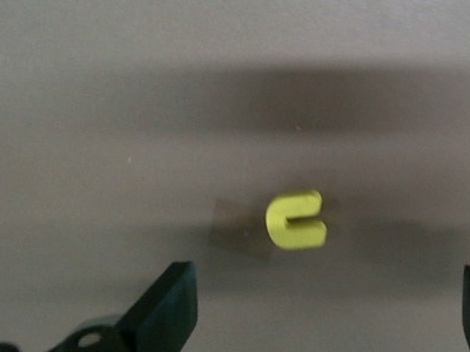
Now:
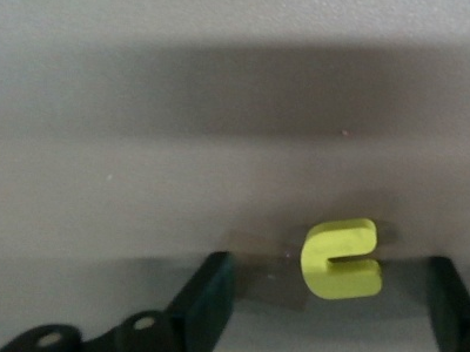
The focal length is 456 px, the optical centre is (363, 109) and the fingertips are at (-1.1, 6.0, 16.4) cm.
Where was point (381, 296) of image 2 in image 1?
[327, 247]
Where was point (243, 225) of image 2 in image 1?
[223, 195]
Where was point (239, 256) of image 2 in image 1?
[219, 217]
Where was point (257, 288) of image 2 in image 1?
[236, 242]
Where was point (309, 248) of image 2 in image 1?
[272, 210]
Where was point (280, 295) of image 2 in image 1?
[253, 246]
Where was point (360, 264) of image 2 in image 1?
[309, 222]
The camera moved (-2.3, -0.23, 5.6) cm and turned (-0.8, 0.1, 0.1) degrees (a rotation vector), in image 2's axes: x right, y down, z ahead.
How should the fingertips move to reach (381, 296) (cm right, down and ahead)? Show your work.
Match in image 1: (327, 247)
Lens distortion: small
Corrected for the turn = (327, 247) rotated by (0.8, -0.1, -0.1) degrees = (327, 240)
Parallax in y = 240 - 296 = -56 px
Pixels from centre = 240 - 109 = 131 px
Depth = (focal length · move down - pixels from centre · move ahead) / parallax = (456 · (-0.23) - 131 · 5.6) / (-56) = (-104.88 - 733.6) / (-56) = -838.48 / (-56) = 15.0 cm
Right of the camera = (x - centre x) · depth / focal length = (381 - 363) · 15.0 / 456 = 0.6 cm
Down from the camera = (y - centre y) · depth / focal length = (296 - 109) · 15.0 / 456 = 6.2 cm
From the fingertips = (right, down, depth) - fingertips = (0.6, 6.2, 15.0) - (-1.1, 6.0, 16.4) = (1.7, 0.2, -1.4) cm
Would the fingertips close on that exact spot? yes
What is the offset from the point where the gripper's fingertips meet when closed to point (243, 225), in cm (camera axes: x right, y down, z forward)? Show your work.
Match in image 1: (223, 195)
Lens distortion: small
Corrected for the turn = (223, 195) rotated by (0.8, -0.1, -0.1) degrees = (223, 189)
Parallax in y = 189 - 225 = -36 px
Pixels from centre = 189 - 109 = 80 px
Depth = (focal length · move down - pixels from centre · move ahead) / parallax = (456 · (-0.23) - 80 · 5.6) / (-36) = (-104.88 - 448) / (-36) = -552.88 / (-36) = 15.4 cm
Right of the camera = (x - centre x) · depth / focal length = (243 - 363) · 15.4 / 456 = -4.1 cm
Down from the camera = (y - centre y) · depth / focal length = (225 - 109) · 15.4 / 456 = 3.9 cm
From the fingertips = (right, down, depth) - fingertips = (-4.1, 3.9, 15.4) - (-1.1, 6.0, 16.4) = (-3.0, -2.1, -1.0) cm
Would the fingertips close on that exact spot? no
